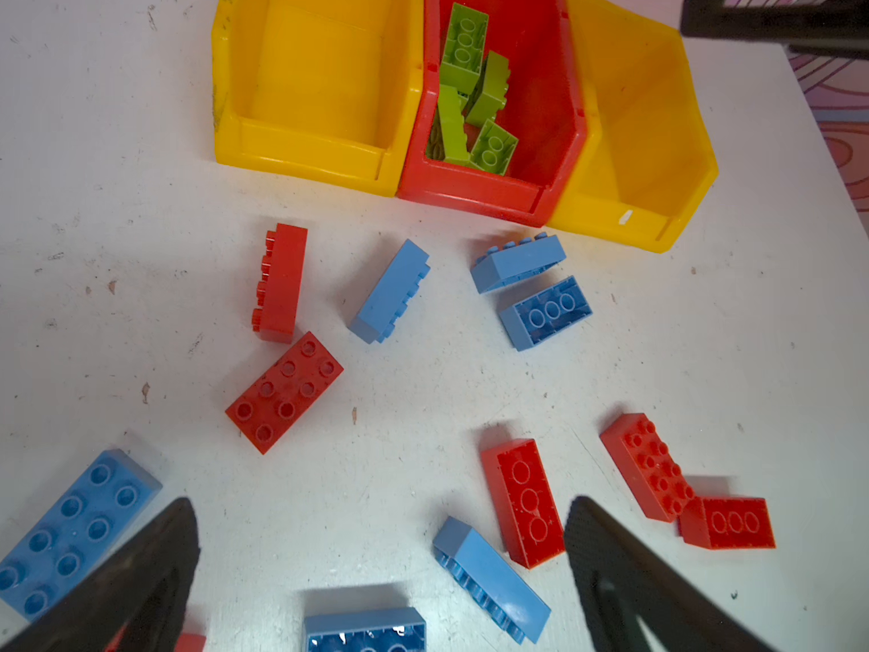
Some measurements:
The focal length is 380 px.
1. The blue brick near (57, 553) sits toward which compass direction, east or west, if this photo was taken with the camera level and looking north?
west
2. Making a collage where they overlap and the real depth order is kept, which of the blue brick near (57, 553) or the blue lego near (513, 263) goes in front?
the blue brick
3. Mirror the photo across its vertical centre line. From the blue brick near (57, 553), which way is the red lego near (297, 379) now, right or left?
left
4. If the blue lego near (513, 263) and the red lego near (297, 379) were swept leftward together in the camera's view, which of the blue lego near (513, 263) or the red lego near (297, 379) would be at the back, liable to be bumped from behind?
the blue lego
